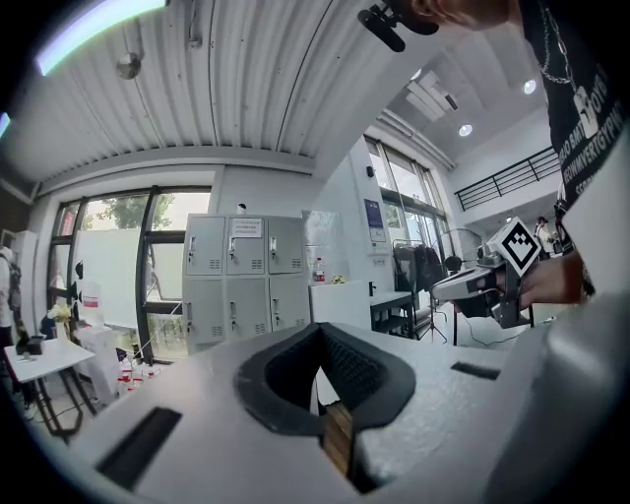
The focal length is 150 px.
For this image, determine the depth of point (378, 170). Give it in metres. 2.933 m, roughly.
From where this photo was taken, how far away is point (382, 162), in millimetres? It's 3100 mm away.
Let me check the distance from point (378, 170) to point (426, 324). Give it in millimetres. Around 3248 mm.
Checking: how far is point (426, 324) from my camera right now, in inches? About 84.2 in from the camera.
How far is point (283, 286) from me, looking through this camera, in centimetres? Depth: 105.4 cm.
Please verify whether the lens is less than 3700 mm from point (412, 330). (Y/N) Y
